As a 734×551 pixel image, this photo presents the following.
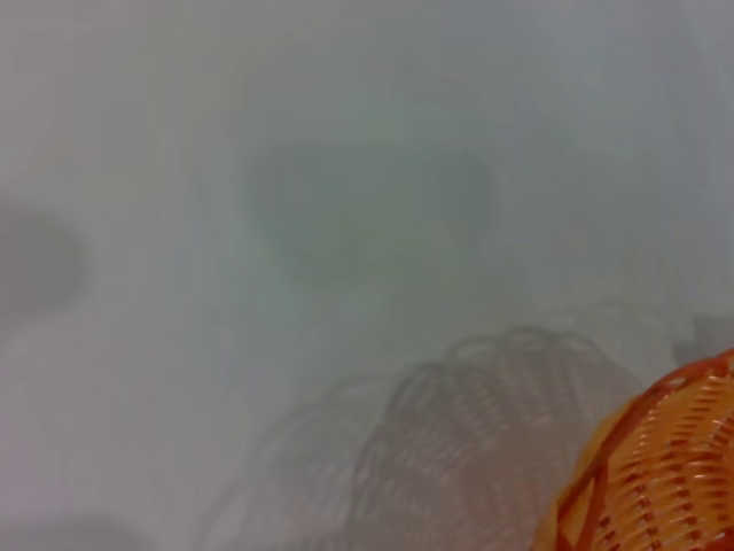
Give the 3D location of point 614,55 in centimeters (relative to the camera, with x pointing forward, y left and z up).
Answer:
(40.1, -14.5, 12.7)

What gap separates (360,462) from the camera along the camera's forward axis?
0.764ft

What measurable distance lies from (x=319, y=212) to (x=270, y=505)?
102 millimetres

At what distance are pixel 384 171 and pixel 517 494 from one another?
0.135 m

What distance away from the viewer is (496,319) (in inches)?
11.36

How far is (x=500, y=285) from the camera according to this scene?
296 mm

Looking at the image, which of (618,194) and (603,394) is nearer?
(603,394)

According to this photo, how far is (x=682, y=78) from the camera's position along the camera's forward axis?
1.445ft

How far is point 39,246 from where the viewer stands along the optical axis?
0.639 feet

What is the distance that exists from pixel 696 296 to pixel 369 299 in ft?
0.710

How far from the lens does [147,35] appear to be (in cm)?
23.3

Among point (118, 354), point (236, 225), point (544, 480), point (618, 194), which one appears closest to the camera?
point (118, 354)

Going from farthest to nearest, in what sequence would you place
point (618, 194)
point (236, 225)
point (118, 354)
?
point (618, 194)
point (236, 225)
point (118, 354)

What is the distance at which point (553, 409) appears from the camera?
0.292 m

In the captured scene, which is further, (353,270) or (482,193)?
(482,193)

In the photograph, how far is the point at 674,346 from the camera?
0.355 m

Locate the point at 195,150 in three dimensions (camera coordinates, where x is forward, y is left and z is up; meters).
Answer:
(0.231, 0.054, 0.042)

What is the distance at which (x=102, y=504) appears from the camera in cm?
18.5

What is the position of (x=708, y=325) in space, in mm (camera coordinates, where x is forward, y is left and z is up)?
(377, -186, -25)

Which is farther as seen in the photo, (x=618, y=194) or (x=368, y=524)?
(x=618, y=194)

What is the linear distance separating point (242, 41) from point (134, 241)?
0.298 feet

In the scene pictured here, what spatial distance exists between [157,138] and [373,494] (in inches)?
5.33

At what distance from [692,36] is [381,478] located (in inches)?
15.20
